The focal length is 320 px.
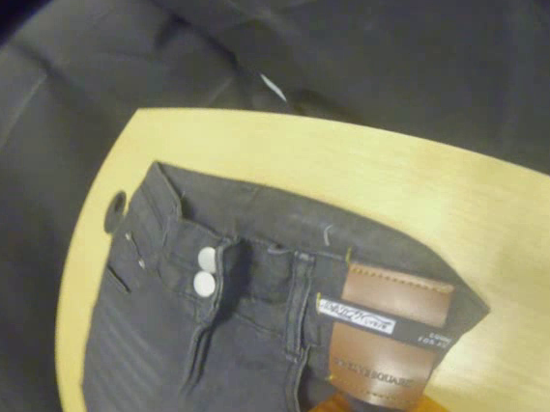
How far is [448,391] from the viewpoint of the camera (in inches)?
3.92

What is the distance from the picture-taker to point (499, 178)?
4.73 inches

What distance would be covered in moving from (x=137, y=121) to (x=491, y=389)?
0.59 meters

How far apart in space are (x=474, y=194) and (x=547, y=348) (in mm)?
91

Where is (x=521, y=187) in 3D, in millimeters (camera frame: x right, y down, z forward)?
(112, -15, 111)

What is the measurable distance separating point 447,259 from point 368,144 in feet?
0.29

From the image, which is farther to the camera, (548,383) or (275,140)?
(275,140)

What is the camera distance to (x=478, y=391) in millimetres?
91

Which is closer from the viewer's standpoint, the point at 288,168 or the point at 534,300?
the point at 534,300

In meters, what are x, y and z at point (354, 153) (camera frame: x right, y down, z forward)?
(0.045, -0.036, 0.177)

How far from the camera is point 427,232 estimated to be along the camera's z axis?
13.3 centimetres

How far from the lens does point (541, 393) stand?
71 mm

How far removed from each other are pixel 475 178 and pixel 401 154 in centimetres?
4.4

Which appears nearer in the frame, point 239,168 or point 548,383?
point 548,383

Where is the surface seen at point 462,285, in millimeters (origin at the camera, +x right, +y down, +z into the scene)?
(80, 38, 111)

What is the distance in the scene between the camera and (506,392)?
83 millimetres

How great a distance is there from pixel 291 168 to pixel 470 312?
0.15 meters

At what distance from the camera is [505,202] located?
0.376 ft

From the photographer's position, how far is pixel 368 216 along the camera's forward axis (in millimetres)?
156

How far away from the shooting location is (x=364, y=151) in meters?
0.17

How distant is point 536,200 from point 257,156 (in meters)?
0.19
